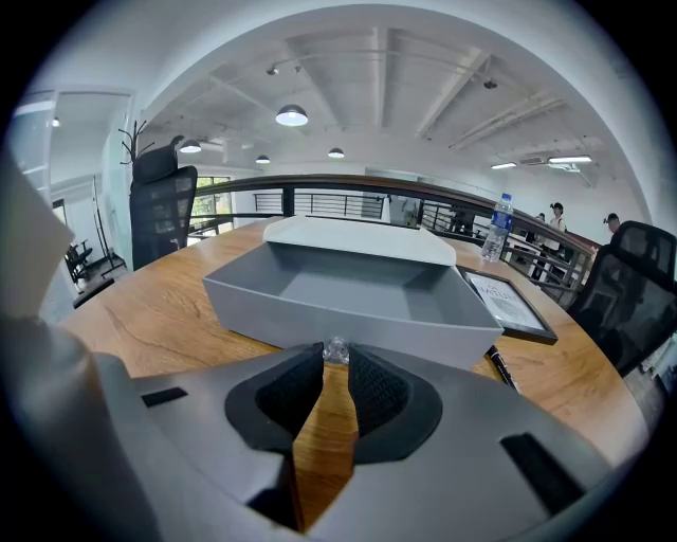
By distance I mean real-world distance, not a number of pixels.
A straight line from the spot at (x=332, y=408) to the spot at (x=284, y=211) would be 95 cm long.
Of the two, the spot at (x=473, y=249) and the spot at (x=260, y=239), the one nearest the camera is the spot at (x=260, y=239).
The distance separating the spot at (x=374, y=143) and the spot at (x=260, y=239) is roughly 594 cm.
